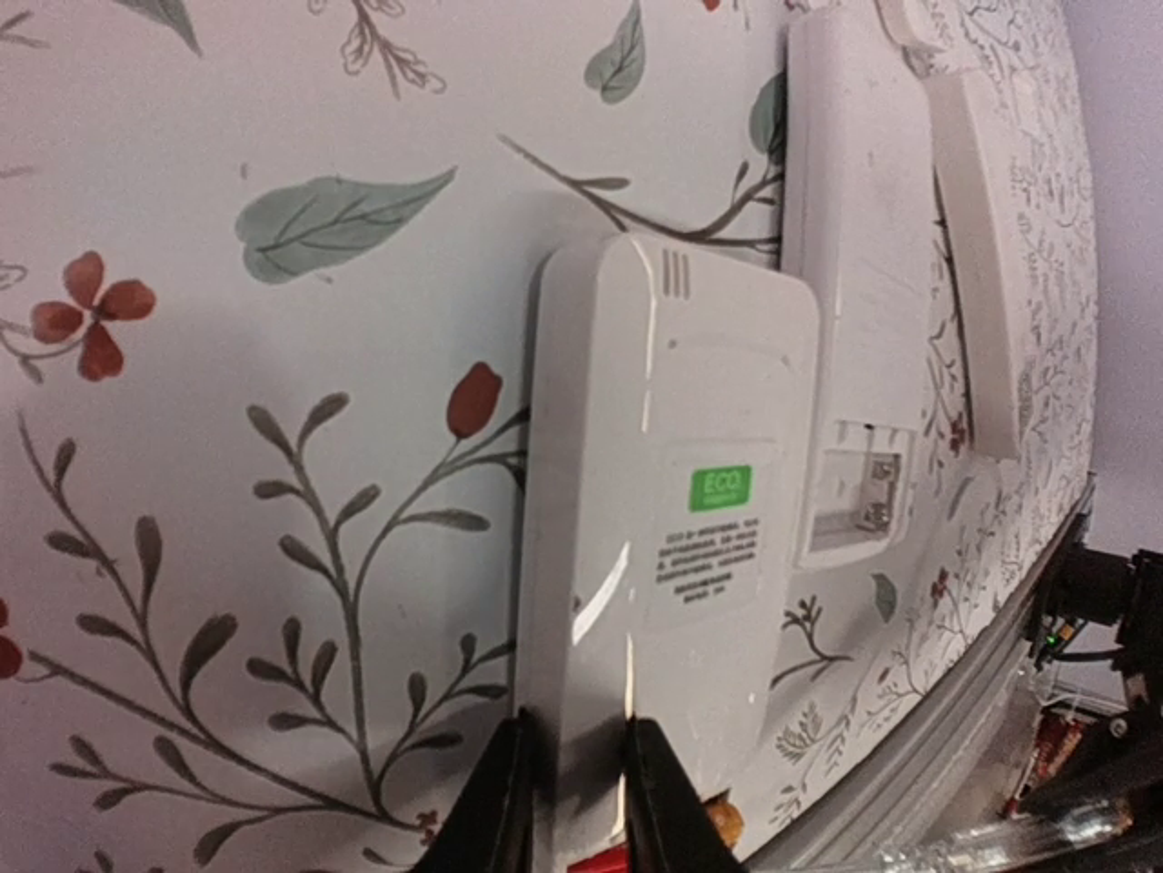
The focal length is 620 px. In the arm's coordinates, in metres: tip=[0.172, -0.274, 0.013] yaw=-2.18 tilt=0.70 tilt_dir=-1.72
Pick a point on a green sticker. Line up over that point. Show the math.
Green sticker: pixel (720, 486)
Spot straight below the gripper: (538, 711)
Error right in the picture ≈ 0.025 m
Error up in the picture ≈ 0.042 m
Picture right, in the arm's axes = (cos(yaw), sin(yaw)) = (cos(-2.18), sin(-2.18)) = (-0.572, -0.820)
Picture up, in the arm's axes = (-sin(yaw), cos(yaw)) = (0.820, -0.572)
Move = error right × picture right + error up × picture up = 0.025 × (-0.572, -0.820) + 0.042 × (0.820, -0.572) = (0.020, -0.045) m
New position = tip + move = (0.172, -0.274) + (0.020, -0.045) = (0.192, -0.319) m
Distance to move = √(0.020² + (-0.045)²) = 0.049 m
Already lined up (within 0.02 m)? 0.049 ≥ 0.02, so no
